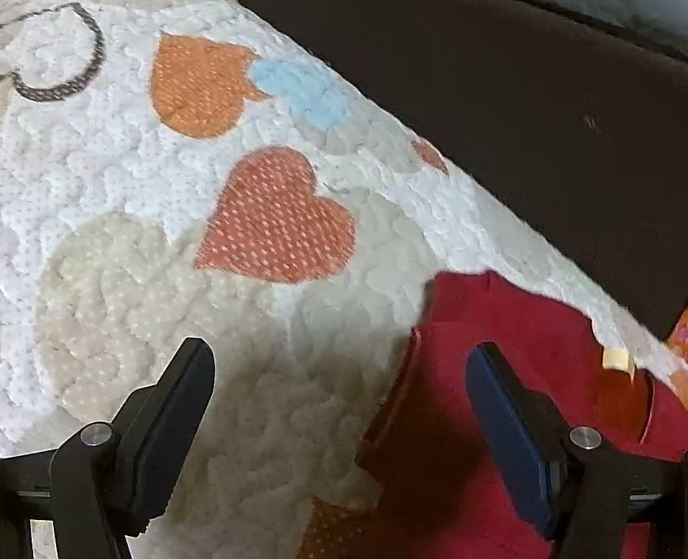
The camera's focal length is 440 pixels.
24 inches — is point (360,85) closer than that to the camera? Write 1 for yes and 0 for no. 1
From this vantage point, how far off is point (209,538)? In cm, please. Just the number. 15.6
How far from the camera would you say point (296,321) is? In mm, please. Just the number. 224
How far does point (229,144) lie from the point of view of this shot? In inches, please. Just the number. 9.9
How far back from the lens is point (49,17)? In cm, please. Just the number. 22.6
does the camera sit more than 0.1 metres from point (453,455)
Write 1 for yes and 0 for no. 1
